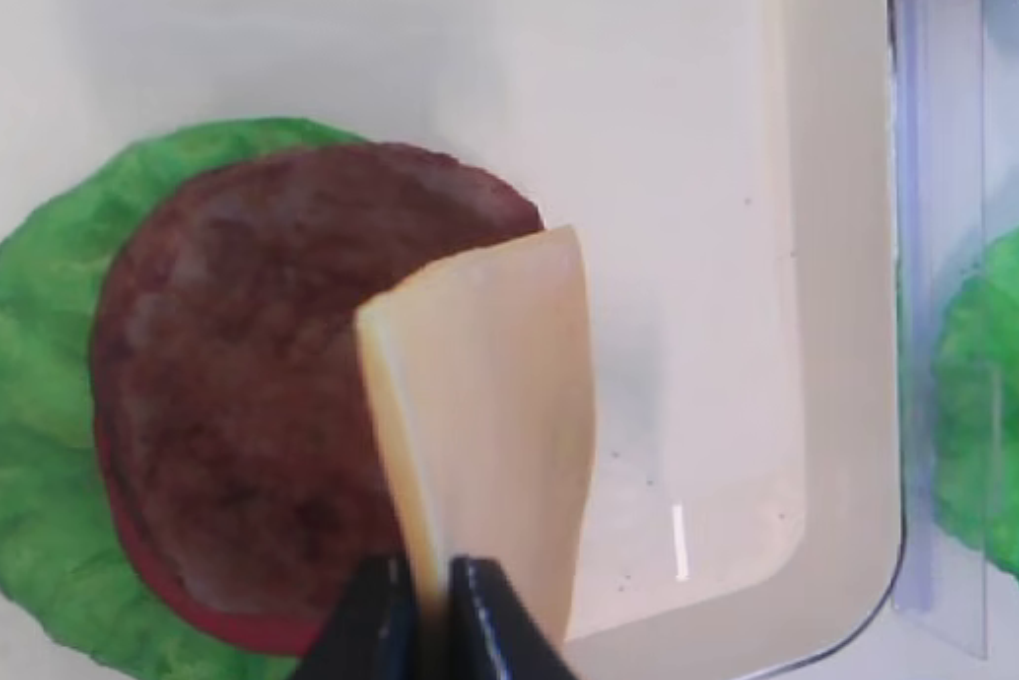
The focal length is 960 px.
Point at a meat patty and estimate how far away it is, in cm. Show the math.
Position in the image: (231, 412)
Opposite edges: (170, 603), (370, 144)
Size in the image = sqrt((370 - 170)**2 + (603 - 144)**2) = 501 px
Real size ~ 9.3 cm
Distance from the camera = focal length * real size / size in the image = 960 * 9.3 / 501 = 17.8 cm
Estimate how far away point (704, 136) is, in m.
0.225
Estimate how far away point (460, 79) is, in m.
0.208
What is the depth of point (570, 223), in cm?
22.1
